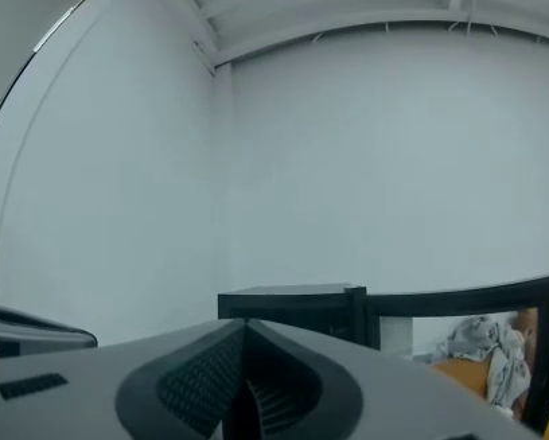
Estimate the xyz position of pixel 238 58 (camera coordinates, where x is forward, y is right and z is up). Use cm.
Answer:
(135.0, -25.6, 128.3)

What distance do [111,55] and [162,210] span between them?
678mm

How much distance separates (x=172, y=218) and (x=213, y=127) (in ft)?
2.427

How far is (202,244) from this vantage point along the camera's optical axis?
39.03 inches

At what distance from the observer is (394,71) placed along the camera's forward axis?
1016 mm

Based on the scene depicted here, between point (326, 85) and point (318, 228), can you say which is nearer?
point (318, 228)

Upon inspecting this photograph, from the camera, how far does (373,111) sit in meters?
1.009

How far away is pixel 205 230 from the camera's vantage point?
1027 mm

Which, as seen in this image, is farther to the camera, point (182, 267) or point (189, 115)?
point (189, 115)

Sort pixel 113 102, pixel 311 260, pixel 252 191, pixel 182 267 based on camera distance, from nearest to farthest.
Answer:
pixel 113 102 < pixel 182 267 < pixel 311 260 < pixel 252 191

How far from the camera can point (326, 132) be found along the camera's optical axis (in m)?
1.059

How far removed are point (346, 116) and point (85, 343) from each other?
1.279 m

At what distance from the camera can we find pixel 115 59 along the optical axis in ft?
1.757

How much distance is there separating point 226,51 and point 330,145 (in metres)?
1.107

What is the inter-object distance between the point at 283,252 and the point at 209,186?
1.850ft

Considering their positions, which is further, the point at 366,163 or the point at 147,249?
the point at 366,163

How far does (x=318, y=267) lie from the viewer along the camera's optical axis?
3.044ft

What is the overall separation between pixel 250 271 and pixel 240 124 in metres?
0.909

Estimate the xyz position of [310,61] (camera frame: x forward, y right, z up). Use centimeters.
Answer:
(120.1, 26.6, 109.3)

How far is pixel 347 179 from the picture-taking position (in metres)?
0.977

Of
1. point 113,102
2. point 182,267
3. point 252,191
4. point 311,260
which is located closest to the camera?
point 113,102

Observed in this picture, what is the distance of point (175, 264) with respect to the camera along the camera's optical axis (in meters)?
0.794

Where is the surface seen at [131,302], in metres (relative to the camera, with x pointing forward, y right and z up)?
(0.557, -0.476, -0.278)
